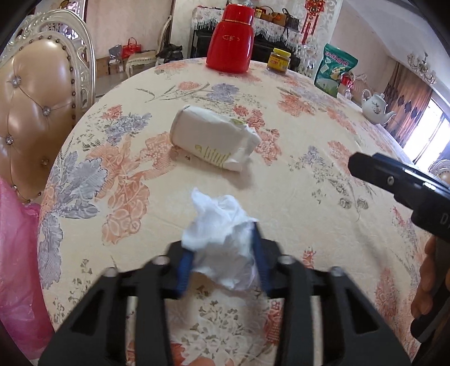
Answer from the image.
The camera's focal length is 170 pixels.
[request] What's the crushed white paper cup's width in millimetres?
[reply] 52 millimetres, roughly.
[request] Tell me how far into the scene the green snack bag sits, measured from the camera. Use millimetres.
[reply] Close to 517 millimetres.
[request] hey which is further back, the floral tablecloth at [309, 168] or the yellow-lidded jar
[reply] The yellow-lidded jar is further away.
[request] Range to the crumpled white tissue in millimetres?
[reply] Its depth is about 99 millimetres.
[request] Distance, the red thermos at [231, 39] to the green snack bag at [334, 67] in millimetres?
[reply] They're about 508 millimetres apart.
